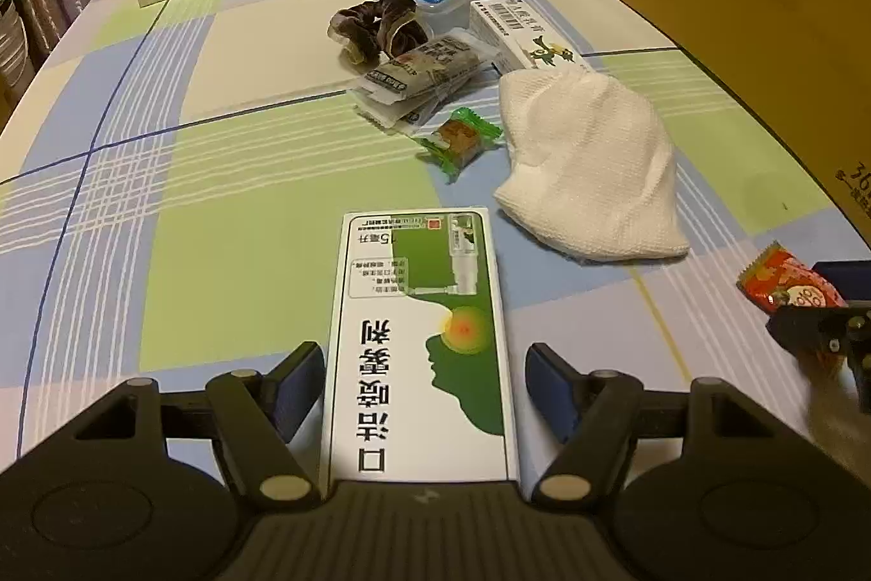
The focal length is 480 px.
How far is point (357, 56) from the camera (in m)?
0.291
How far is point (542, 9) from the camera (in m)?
0.360
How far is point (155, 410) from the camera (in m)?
0.076
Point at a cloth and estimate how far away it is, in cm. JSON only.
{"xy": [590, 185], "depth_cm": 19.6}
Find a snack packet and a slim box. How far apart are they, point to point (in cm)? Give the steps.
Snack packet: at (458, 142), depth ~ 24.0 cm
Slim box: at (419, 403), depth ~ 13.1 cm
Difference across the image ~ 9.7 cm
Depth difference = 24.0 - 13.1 = 10.9 cm
Total distance = sqrt(difference across the image**2 + depth difference**2) = sqrt(9.7**2 + 10.9**2) = 14.6 cm
